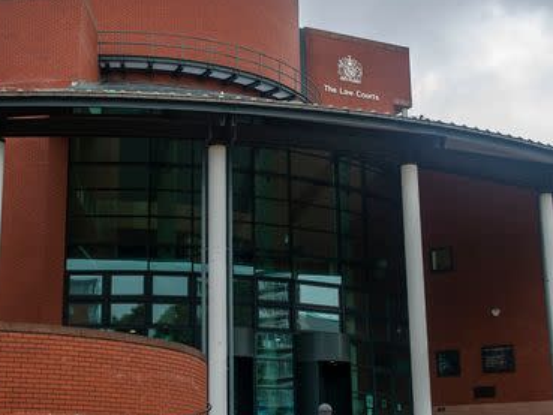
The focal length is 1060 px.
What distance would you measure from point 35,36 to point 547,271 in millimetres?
13363

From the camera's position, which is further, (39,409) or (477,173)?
(477,173)

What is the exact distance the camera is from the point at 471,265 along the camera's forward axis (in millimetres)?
29887

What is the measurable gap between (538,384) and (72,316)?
490 inches

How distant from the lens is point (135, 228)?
79.8 ft

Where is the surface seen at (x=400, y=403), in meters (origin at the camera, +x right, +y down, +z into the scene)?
(3.20, 5.05, 27.72)

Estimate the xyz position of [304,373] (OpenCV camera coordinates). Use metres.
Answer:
(0.66, 3.86, 24.89)

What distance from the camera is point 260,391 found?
24472mm

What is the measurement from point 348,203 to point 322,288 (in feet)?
8.32

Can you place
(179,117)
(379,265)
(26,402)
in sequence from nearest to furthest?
(26,402) < (179,117) < (379,265)

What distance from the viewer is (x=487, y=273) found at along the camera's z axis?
2959 centimetres

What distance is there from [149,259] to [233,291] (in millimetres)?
2221

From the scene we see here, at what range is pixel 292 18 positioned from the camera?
3316 centimetres

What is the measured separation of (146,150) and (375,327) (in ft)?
24.5

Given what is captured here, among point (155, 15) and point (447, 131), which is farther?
point (155, 15)

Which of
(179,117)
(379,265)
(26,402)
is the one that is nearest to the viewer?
(26,402)

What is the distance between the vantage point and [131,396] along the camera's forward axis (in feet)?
48.5

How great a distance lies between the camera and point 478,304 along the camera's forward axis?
1163 inches

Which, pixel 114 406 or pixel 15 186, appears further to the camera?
pixel 15 186

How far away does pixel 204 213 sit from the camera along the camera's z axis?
22.7 meters

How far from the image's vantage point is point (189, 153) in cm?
2506

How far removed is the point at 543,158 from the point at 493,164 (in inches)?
57.7

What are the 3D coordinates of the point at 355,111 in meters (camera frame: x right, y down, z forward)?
(1.70, -2.06, 22.73)
